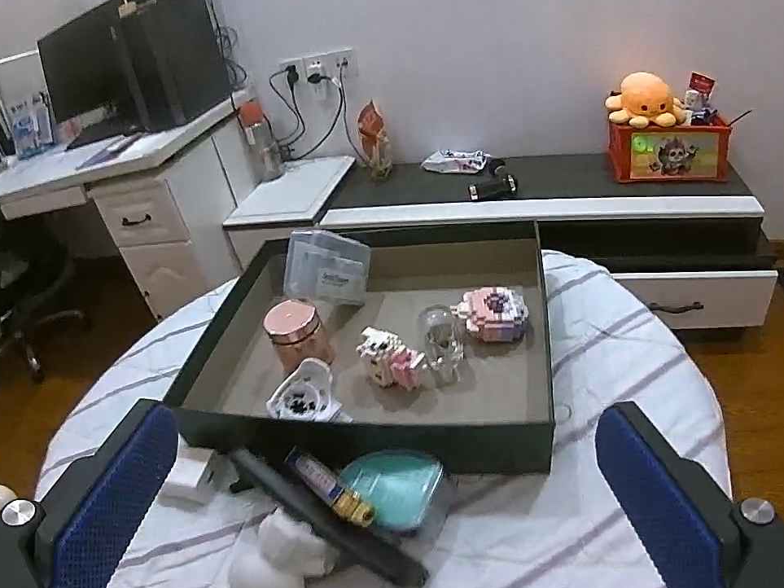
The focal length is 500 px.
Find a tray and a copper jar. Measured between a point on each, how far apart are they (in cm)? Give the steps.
Tray: at (448, 427), depth ~ 28.1 cm
Copper jar: at (295, 329), depth ~ 39.2 cm
Gap in the image plane ~ 11.7 cm
Depth gap = 39.2 - 28.1 = 11.1 cm
Distance = sqrt(gap in the image plane**2 + depth gap**2) = sqrt(11.7**2 + 11.1**2) = 16.1 cm
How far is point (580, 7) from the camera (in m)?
1.181
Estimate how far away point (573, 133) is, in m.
1.391
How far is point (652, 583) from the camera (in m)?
0.209
